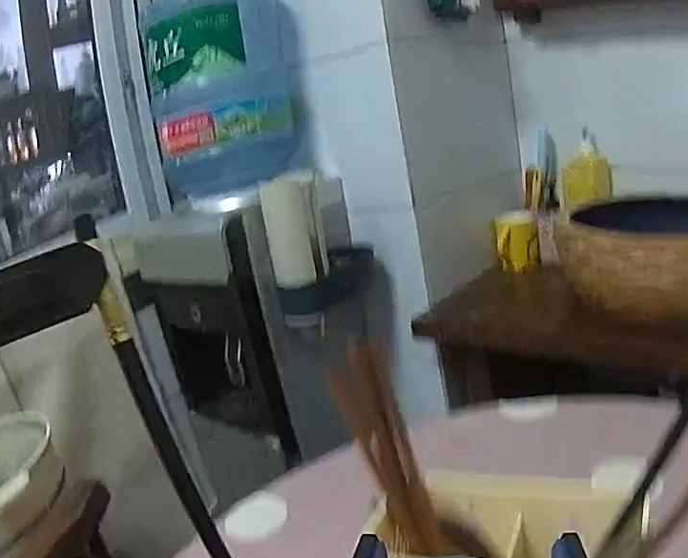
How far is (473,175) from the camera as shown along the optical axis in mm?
1153

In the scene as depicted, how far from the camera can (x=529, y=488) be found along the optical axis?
0.977 feet

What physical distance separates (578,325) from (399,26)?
60.1cm

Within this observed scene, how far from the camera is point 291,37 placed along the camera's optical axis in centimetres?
108.8

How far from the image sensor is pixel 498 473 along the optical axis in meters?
0.549

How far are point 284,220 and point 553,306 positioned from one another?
0.465 m

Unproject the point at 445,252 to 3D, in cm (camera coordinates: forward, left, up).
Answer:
(110.3, -18.9, 5.2)

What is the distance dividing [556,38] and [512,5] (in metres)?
0.120

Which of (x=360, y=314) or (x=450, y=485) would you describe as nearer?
(x=450, y=485)

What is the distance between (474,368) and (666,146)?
608mm

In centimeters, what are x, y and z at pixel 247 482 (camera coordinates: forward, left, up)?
(116.6, 21.2, -41.1)

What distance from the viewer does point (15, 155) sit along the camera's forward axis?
1.093 metres

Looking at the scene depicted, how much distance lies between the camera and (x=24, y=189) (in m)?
1.104

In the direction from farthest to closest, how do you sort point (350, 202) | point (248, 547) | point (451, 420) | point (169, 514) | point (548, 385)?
point (169, 514)
point (350, 202)
point (548, 385)
point (451, 420)
point (248, 547)

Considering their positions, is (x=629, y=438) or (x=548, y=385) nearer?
(x=629, y=438)

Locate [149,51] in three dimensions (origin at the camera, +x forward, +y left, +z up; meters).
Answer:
(0.980, 0.367, 0.424)

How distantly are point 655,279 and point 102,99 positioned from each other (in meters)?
1.136

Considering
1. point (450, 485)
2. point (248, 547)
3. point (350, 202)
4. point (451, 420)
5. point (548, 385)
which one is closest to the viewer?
point (450, 485)

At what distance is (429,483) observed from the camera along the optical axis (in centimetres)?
32.2

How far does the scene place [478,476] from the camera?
55.3 cm

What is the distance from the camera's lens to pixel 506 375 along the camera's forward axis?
0.992 m

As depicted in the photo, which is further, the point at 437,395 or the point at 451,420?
the point at 437,395
